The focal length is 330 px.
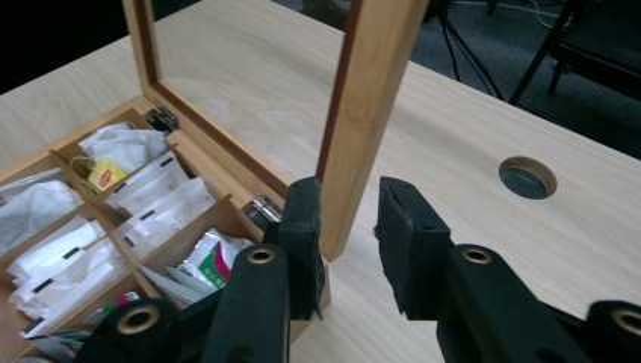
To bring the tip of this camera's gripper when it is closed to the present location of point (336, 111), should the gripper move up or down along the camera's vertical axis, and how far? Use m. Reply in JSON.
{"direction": "up", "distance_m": 0.039}

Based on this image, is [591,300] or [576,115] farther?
[576,115]

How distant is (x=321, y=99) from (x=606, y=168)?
0.291 meters

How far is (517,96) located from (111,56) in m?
1.029

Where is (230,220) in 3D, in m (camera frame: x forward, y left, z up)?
(0.224, 0.060, -0.026)

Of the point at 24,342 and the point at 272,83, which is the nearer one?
the point at 24,342

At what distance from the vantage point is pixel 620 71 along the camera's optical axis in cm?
73.7

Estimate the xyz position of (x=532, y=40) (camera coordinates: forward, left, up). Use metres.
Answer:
(1.495, -0.983, 0.653)

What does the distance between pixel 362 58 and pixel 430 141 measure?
0.776 feet

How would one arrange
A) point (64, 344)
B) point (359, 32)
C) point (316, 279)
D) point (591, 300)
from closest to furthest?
point (316, 279), point (359, 32), point (64, 344), point (591, 300)

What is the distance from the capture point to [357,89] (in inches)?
5.04

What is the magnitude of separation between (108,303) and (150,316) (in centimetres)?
15.4

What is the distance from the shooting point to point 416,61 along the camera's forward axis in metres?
1.454

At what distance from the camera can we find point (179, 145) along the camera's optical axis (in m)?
0.247

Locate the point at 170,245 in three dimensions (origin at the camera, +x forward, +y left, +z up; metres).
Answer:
(0.201, 0.091, -0.039)

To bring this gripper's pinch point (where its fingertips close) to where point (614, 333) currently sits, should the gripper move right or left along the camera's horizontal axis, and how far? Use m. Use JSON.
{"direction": "right", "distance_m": 0.040}

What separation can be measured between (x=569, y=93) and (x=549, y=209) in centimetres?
127.0

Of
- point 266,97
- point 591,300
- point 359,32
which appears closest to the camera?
point 359,32

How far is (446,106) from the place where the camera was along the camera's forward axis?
365mm

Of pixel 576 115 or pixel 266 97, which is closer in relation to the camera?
pixel 266 97

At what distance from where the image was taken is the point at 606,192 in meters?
0.290

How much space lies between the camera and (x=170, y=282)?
18.4 cm

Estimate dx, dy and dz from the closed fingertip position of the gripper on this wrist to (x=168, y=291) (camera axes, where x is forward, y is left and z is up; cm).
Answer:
(7.2, 9.4, -5.3)

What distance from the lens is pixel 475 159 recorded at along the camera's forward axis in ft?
1.047

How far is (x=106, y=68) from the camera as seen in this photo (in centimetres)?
44.4

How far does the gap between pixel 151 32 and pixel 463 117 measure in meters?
0.306

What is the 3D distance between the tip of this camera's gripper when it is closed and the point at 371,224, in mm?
177
